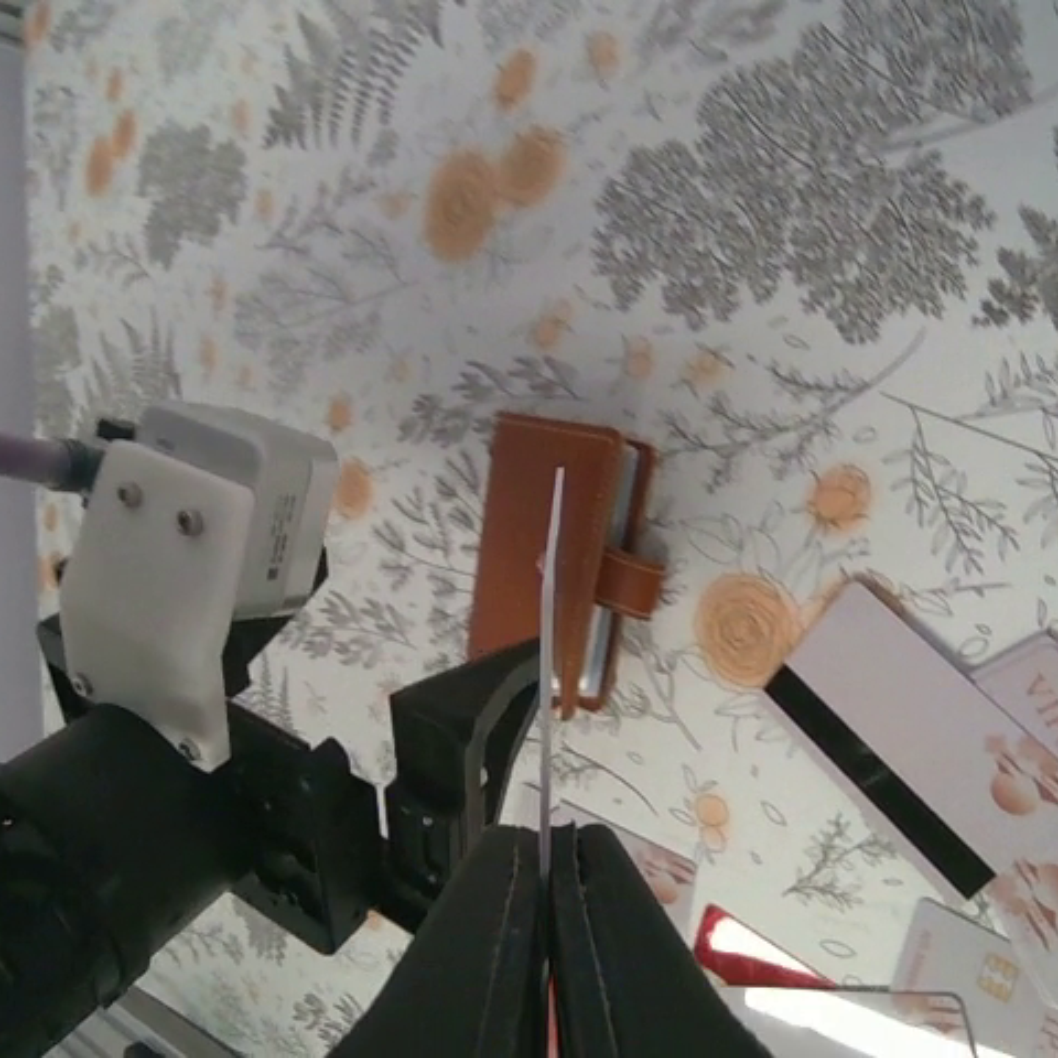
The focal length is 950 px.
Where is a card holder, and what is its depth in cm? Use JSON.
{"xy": [609, 583], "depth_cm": 33.5}
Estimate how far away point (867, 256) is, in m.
0.29
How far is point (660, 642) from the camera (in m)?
0.34
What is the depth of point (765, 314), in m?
0.31
